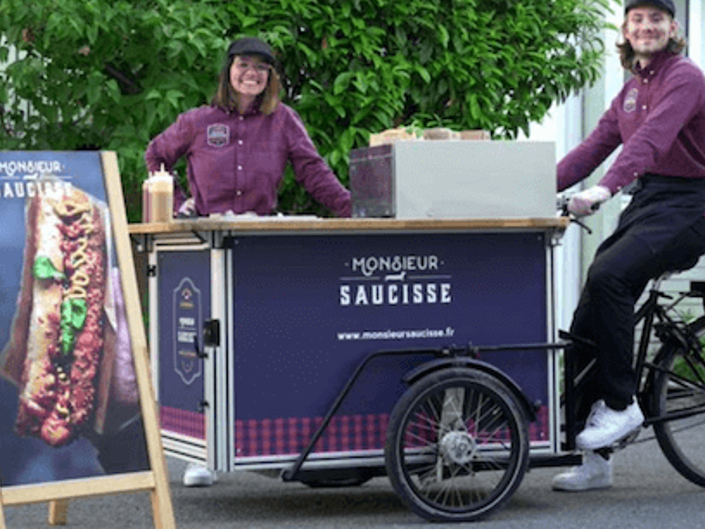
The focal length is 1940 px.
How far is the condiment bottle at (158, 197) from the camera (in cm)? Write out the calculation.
Opposite edges: (162, 165), (162, 223)
Actual size ≈ 22.7 cm
Size in pixels = 223 - 165 = 58 px
Depth = focal length · actual size / size in pixels = 1940 · 22.7 / 58 = 759.3 cm
